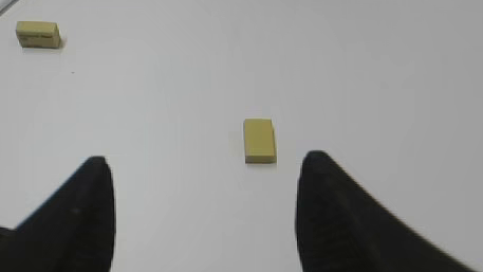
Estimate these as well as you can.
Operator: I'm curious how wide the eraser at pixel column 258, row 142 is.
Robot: 0.022 m
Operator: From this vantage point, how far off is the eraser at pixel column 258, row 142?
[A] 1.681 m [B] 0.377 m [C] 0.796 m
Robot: [B] 0.377 m
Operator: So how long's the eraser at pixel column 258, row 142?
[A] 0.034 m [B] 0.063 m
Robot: [A] 0.034 m
